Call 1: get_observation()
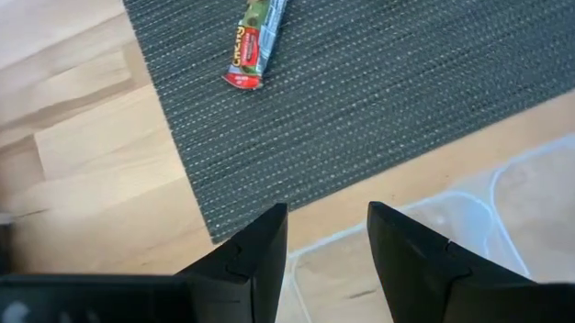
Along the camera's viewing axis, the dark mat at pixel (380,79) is 260 mm out.
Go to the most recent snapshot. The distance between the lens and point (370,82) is 260 mm.
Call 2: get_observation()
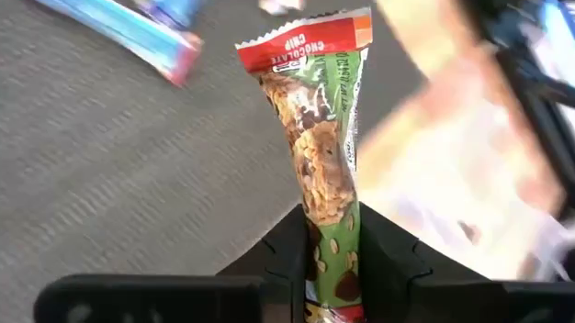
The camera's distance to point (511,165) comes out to 487 mm.
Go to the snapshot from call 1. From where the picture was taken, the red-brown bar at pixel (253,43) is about 239 mm away.
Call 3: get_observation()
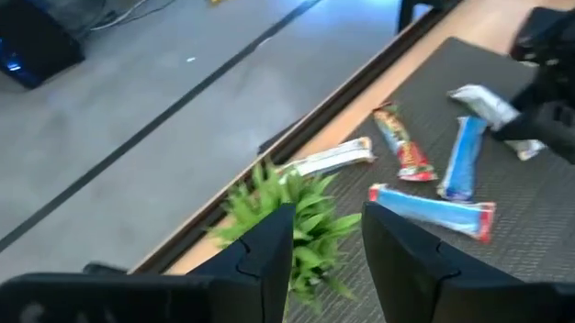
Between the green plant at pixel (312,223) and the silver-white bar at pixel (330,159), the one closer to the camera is the green plant.
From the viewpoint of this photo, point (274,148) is 421 mm away.
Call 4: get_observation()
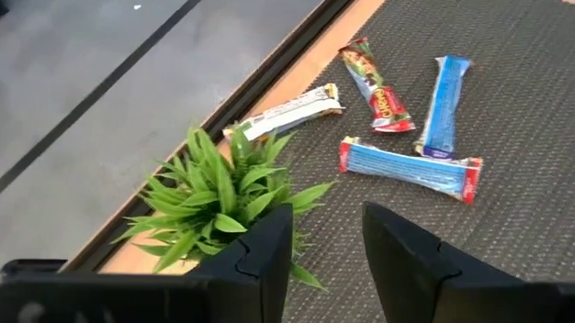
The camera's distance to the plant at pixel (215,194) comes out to 175 mm.
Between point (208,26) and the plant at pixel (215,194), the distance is 1579 mm.
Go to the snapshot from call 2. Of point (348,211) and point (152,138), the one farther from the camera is point (152,138).
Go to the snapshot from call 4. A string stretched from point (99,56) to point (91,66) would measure 69 mm.
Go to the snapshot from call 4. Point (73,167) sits 1325 mm from the camera.
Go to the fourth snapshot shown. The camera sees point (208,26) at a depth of 1535 mm.
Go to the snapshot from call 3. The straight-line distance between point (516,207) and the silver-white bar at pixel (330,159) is 222 mm.
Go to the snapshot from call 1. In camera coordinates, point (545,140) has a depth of 247 mm.
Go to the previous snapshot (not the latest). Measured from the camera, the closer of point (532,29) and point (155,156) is point (532,29).
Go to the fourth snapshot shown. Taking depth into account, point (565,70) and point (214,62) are 1346 mm apart.
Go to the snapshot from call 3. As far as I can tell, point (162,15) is 2276 mm from the camera.
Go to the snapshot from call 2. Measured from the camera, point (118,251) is 219 mm away.
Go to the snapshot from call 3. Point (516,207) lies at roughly 335 mm from the camera.
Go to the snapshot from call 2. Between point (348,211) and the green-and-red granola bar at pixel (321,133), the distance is 23 mm.
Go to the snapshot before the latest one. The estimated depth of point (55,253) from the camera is 1338 mm.
